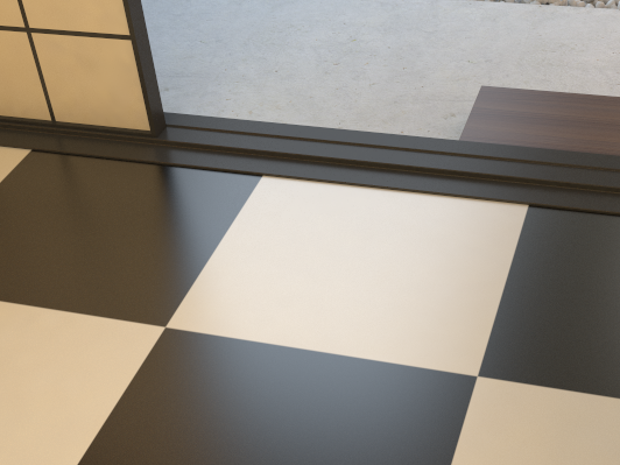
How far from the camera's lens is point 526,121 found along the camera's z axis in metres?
2.78

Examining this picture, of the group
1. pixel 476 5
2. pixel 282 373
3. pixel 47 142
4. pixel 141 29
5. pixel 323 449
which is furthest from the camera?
pixel 476 5

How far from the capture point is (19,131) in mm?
2888

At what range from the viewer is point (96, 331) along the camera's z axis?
2169 mm

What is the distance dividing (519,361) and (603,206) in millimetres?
561

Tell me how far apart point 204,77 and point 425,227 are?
4.12 feet

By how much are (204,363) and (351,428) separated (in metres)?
0.36

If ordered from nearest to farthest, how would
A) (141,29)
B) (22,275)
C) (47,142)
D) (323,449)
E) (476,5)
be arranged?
(323,449) < (22,275) < (141,29) < (47,142) < (476,5)

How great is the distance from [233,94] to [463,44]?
77 centimetres

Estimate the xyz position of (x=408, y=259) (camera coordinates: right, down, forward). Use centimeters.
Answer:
(22, 6, 228)

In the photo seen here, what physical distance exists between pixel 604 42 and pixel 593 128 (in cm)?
72

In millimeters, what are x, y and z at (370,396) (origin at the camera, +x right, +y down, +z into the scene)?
(114, 313, 1939)

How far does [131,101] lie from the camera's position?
2.75m

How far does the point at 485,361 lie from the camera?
1990 millimetres

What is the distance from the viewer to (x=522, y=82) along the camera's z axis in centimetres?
317

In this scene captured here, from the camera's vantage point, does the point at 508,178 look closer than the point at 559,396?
No

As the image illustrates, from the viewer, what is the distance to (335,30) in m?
3.56

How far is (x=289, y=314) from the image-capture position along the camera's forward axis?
2.16m

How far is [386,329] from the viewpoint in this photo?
2.09m

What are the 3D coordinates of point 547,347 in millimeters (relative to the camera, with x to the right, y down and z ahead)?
(468, 227, 2008)

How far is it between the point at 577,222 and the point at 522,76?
97 cm

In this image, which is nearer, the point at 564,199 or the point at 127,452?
the point at 127,452

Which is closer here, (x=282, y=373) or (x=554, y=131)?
(x=282, y=373)
